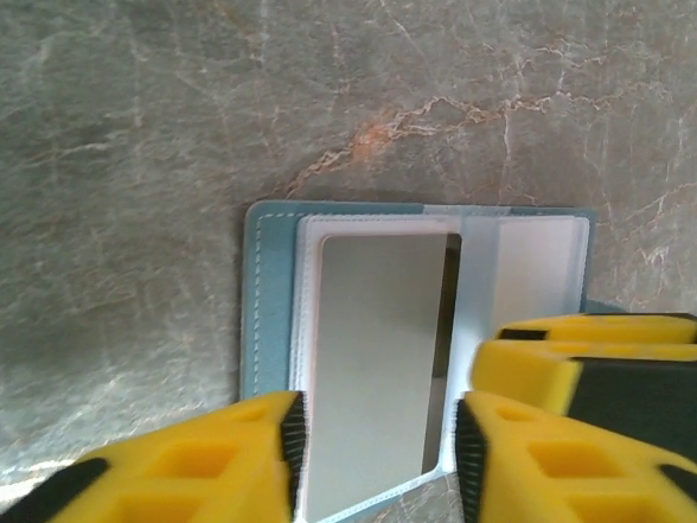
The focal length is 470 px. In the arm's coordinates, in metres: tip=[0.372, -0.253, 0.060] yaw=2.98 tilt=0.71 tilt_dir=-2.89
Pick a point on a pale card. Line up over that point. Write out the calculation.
Pale card: at (373, 346)
Spot straight below the gripper: (289, 349)
Offset right in the picture ≈ 0.027 m
Offset up in the picture ≈ -0.007 m
Picture right, in the arm's axes = (cos(yaw), sin(yaw)) = (cos(2.98), sin(2.98)) = (-0.987, 0.161)
Picture up, in the arm's axes = (-sin(yaw), cos(yaw)) = (-0.161, -0.987)
Move = offset right × picture right + offset up × picture up = 0.027 × (-0.987, 0.161) + (-0.007) × (-0.161, -0.987) = (-0.026, 0.011) m
Goal = tip + move = (0.372, -0.253) + (-0.026, 0.011) = (0.346, -0.242) m
Length of the move = √((-0.026)² + 0.011²) = 0.028 m
Already lined up (within 0.02 m)? 0.028 ≥ 0.02, so no
